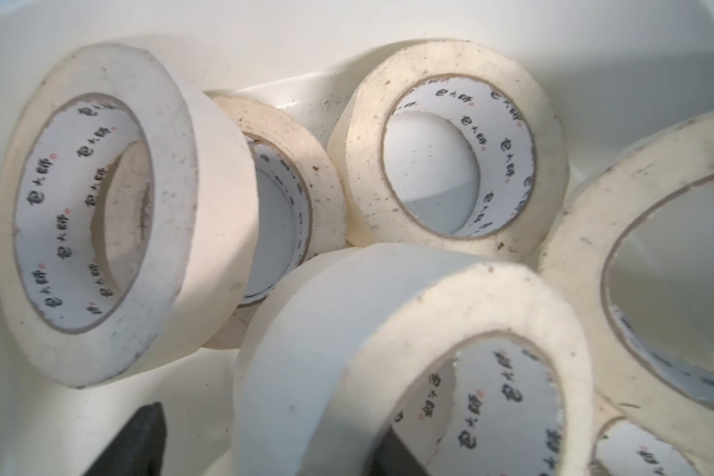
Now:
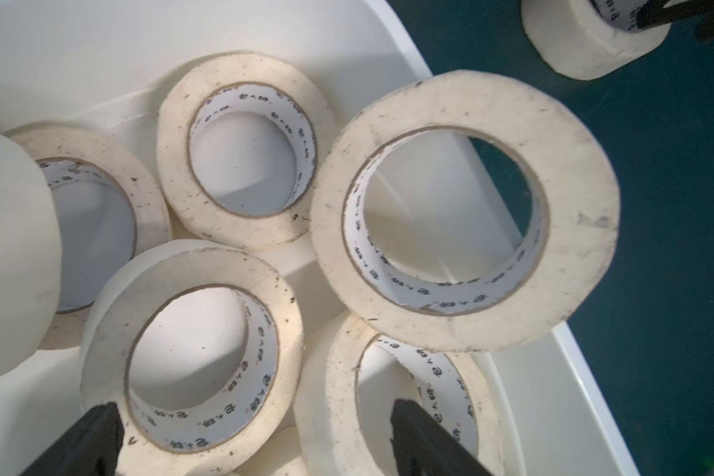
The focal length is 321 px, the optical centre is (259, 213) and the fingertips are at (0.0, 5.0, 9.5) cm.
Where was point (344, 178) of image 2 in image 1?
[629, 208]
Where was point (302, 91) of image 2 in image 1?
[525, 94]
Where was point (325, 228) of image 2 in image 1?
[571, 268]
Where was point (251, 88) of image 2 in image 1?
[461, 83]
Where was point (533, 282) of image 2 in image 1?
out of view
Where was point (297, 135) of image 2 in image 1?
[494, 147]
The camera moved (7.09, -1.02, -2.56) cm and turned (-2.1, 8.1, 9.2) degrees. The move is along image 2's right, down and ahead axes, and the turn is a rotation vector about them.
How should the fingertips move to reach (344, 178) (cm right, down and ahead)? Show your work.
Match in image 1: (629, 208)
Lens distortion: small
With the camera's turn undone = (629, 208) rotated by (2.1, -8.1, -9.2) degrees = (533, 149)
Shift in x = 533 - 344 = 189 px
Pixels from centre = 533 - 259 = 274 px
Depth = (focal length * move right - pixels from centre * move ahead) / shift = (321 * 7.09 - 274 * (-2.56)) / 189 = (2275.89 - (-701.44)) / 189 = 2977.33 / 189 = 15.8 cm
Right of the camera = (x - centre x) * depth / focal length = (344 - 259) * 15.8 / 321 = 4.2 cm
Down from the camera = (y - centre y) * depth / focal length = (178 - 213) * 15.8 / 321 = -1.7 cm
Offset = (right, down, depth) - fingertips = (4.2, -1.7, 15.8) - (0.0, 5.0, 9.5) = (4.2, -6.7, 6.3) cm
Between the fingers? no
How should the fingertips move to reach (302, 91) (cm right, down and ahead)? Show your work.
Match in image 1: (525, 94)
Lens distortion: small
With the camera's turn undone = (525, 94) rotated by (2.1, -8.1, -9.2) degrees = (439, 58)
Shift in x = 439 - 302 = 137 px
Pixels from centre = 439 - 259 = 180 px
Depth = (focal length * move right - pixels from centre * move ahead) / shift = (321 * 7.09 - 180 * (-2.56)) / 137 = (2275.89 - (-460.8)) / 137 = 2736.69 / 137 = 20.0 cm
Right of the camera ~ 2.7 cm
Down from the camera ~ -7.1 cm
Offset = (right, down, depth) - fingertips = (2.7, -7.1, 20.0) - (0.0, 5.0, 9.5) = (2.7, -12.1, 10.5) cm
Between the fingers? no
